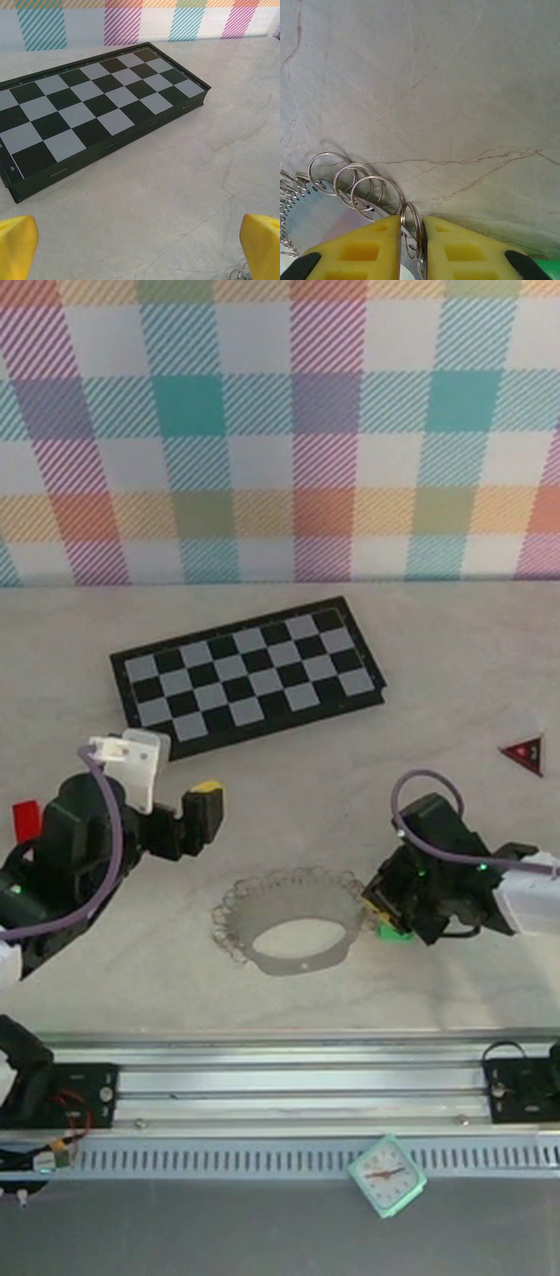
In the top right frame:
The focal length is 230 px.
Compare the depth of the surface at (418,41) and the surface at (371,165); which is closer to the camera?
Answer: the surface at (418,41)
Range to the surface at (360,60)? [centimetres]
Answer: approx. 7.6 cm
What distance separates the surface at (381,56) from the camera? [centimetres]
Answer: approx. 7.1 cm
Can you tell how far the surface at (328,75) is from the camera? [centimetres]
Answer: approx. 8.6 cm
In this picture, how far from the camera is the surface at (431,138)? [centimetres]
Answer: approx. 7.7 cm
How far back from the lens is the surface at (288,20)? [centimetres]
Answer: approx. 8.3 cm
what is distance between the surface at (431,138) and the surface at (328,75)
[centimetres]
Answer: approx. 4.6 cm
